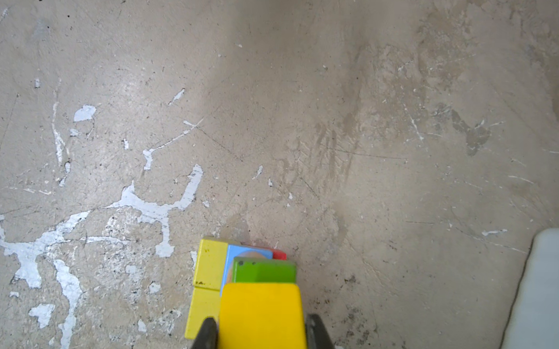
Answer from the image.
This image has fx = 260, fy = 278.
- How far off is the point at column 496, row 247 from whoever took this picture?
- ~25.4 cm.
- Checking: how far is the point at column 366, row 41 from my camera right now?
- ~25.8 cm.
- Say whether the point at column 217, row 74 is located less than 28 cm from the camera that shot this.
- Yes.
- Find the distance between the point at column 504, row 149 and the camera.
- ~27.1 cm.
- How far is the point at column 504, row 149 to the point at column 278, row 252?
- ~24.1 cm.
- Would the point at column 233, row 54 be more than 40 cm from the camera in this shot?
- No.
